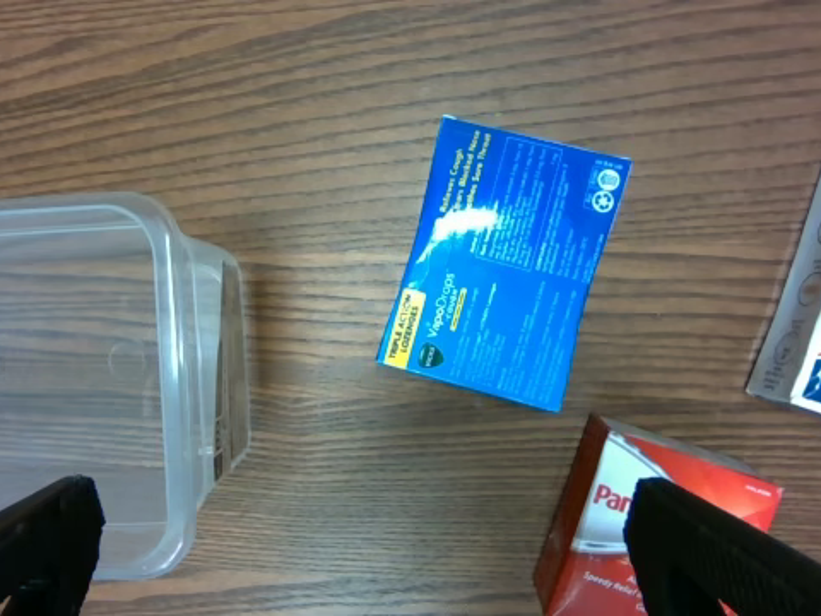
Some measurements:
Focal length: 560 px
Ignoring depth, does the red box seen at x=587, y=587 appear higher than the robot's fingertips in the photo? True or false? False.
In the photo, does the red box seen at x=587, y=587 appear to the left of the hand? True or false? False.
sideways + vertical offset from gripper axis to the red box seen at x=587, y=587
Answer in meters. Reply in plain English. The in-plane displacement from the gripper axis to the red box seen at x=587, y=587 amounts to 0.10 meters right and 0.13 meters down.
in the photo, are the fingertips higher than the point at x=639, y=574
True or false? True.
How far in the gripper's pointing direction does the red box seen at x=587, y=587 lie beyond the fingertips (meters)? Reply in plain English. Moving straight along its axis, the tool tip reaches the level of the red box seen at x=587, y=587 after 0.09 meters.
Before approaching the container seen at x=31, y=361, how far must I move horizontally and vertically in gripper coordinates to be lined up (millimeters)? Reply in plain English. Aligning the claw with the container seen at x=31, y=361 in the gripper's frame takes 179 millimeters left and 82 millimeters down.
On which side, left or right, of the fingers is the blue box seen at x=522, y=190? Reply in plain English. With respect to the fingers, the blue box seen at x=522, y=190 is located on the right.
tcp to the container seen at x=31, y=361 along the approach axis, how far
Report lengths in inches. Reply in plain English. The along-axis distance from the fingertips to the container seen at x=31, y=361 works out to 7 inches.
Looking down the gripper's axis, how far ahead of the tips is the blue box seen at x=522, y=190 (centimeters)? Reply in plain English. To be level with the blue box seen at x=522, y=190, the gripper must still advance 16 centimeters.
